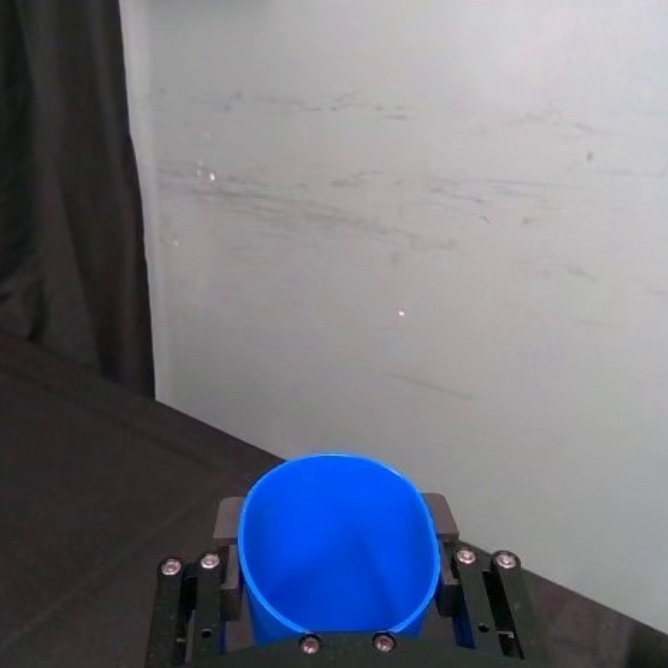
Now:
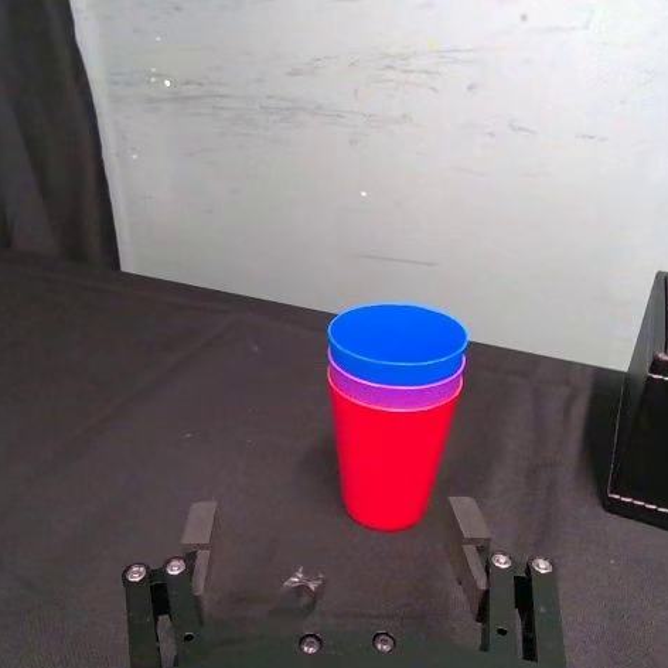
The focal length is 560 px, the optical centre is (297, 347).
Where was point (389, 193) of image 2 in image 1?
[429, 317]
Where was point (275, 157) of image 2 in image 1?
[312, 264]
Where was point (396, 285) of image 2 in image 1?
[430, 412]
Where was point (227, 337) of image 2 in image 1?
[210, 507]
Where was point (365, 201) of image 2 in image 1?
[403, 322]
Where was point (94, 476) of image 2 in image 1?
out of view
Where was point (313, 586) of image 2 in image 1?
out of view
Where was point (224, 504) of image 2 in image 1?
out of view
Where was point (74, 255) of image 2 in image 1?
[107, 334]
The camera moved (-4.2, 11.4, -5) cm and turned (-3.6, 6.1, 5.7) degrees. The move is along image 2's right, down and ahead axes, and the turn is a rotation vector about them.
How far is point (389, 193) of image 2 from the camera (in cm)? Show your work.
In image 1: (429, 317)
Lens distortion: small
Without the rotation = (429, 317) rotated by (3.6, -6.1, -5.7) degrees = (363, 273)
Shift in y = 273 - 193 = 80 px
Pixels from centre = 273 - 347 = -74 px
Depth = (focal length × move down - pixels from centre × move ahead) / shift = (560 × 11.4 - (-74) × (-5)) / 80 = (6384 - 370) / 80 = 6014 / 80 = 75.2 cm
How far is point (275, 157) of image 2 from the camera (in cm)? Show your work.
In image 1: (312, 264)
Lens distortion: small
Without the rotation = (312, 264) rotated by (3.6, -6.1, -5.7) degrees = (242, 229)
Shift in y = 229 - 157 = 72 px
Pixels from centre = 229 - 347 = -118 px
Depth = (focal length × move down - pixels from centre × move ahead) / shift = (560 × 11.4 - (-118) × (-5)) / 72 = (6384 - 590) / 72 = 5794 / 72 = 80.5 cm
